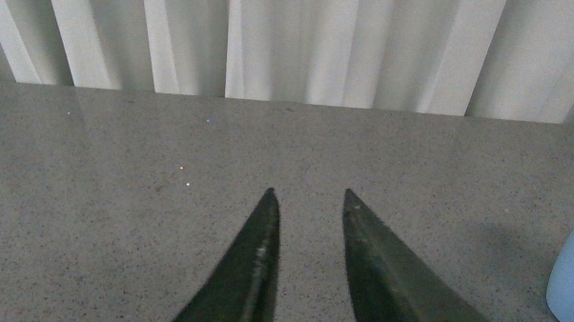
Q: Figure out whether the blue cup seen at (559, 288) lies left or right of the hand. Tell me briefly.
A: Right, that's it.
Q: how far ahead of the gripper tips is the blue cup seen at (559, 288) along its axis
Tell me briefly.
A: That'd be 5.7 in.
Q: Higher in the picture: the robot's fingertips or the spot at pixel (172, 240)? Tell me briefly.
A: The robot's fingertips are higher in the picture.
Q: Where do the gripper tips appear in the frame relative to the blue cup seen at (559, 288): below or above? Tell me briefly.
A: The gripper tips appear above the blue cup seen at (559, 288) in the frame.
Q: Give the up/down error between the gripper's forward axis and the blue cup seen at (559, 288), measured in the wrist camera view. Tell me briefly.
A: Target offset 9.3 in down.
